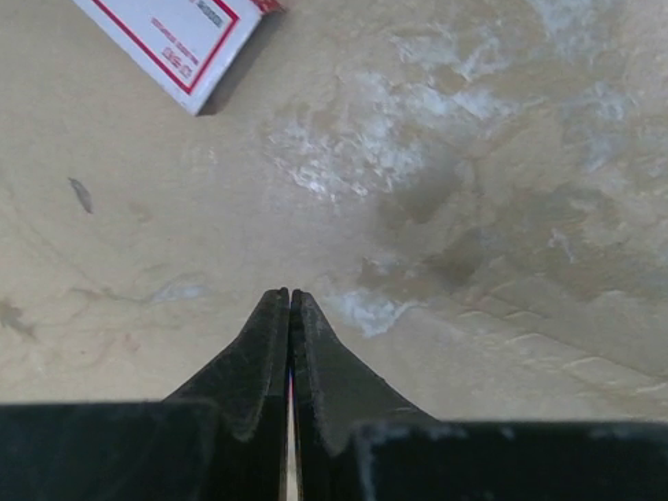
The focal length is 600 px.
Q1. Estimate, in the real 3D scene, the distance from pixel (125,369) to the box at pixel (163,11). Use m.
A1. 0.140 m

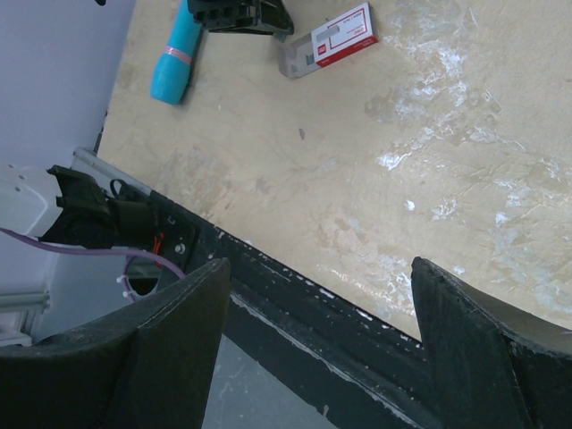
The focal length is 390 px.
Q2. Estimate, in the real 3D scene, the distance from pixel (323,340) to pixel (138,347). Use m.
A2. 0.325 m

